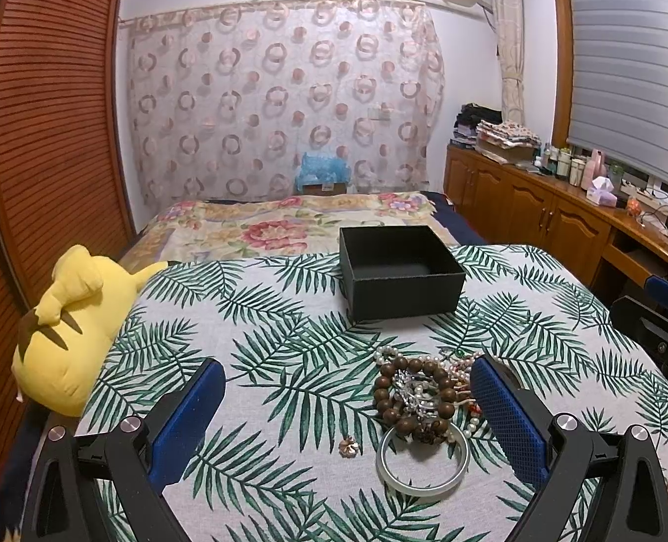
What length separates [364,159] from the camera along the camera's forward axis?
2138 mm

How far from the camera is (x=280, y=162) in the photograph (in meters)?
2.077

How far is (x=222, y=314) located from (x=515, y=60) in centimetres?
242.0

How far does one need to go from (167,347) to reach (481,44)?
272.6cm

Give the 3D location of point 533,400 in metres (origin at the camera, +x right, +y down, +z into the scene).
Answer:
(0.060, 0.039, 0.071)

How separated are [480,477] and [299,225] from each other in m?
1.202

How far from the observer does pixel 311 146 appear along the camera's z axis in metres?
2.067

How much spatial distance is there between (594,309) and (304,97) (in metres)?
2.085

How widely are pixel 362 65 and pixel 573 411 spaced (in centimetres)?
224.4

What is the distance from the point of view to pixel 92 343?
46.0 centimetres

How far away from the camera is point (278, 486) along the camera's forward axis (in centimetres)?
17.9

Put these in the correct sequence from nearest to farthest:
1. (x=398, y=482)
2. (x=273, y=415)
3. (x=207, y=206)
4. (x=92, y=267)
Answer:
1. (x=398, y=482)
2. (x=273, y=415)
3. (x=92, y=267)
4. (x=207, y=206)

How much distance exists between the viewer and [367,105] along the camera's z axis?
1946 mm

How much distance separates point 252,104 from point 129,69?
1058 mm

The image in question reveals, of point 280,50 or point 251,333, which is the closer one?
point 251,333

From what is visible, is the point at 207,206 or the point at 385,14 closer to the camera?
the point at 207,206

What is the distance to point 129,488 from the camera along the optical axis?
0.041 metres

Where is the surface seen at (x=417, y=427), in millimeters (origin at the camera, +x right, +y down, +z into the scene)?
(62, 118, 201)

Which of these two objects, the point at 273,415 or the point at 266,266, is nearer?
the point at 273,415

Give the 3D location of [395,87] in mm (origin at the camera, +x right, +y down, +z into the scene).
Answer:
(428, -1330, 1875)

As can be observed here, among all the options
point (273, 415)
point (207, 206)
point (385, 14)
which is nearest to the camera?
point (273, 415)

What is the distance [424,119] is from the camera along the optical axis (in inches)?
79.03

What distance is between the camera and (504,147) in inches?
59.44
